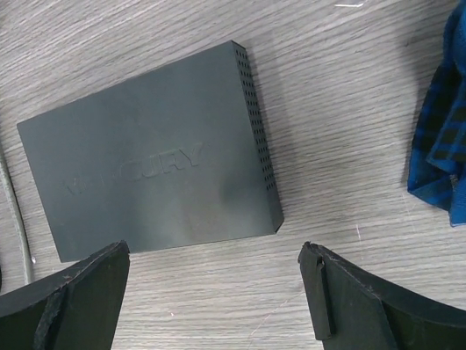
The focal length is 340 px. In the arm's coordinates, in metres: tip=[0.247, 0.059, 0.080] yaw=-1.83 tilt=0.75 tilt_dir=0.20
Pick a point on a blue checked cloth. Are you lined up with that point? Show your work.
Blue checked cloth: pixel (455, 164)
Going straight down, the gripper lands at: (245, 229)
Offset right in the picture ≈ 0.092 m
Offset up in the picture ≈ 0.039 m
Picture right, in the arm's axes = (cos(yaw), sin(yaw)) = (cos(-1.83), sin(-1.83)) = (-0.256, -0.967)
Picture up, in the arm's axes = (-sin(yaw), cos(yaw)) = (0.967, -0.256)
Move = offset right × picture right + offset up × picture up = 0.092 × (-0.256, -0.967) + 0.039 × (0.967, -0.256) = (0.014, -0.099) m
New position = tip + move = (0.247, 0.059) + (0.014, -0.099) = (0.261, -0.040) m
Length of the move = √(0.014² + (-0.099)²) = 0.100 m
Lined up (within 0.02 m)? 0.100 ≥ 0.02, so no
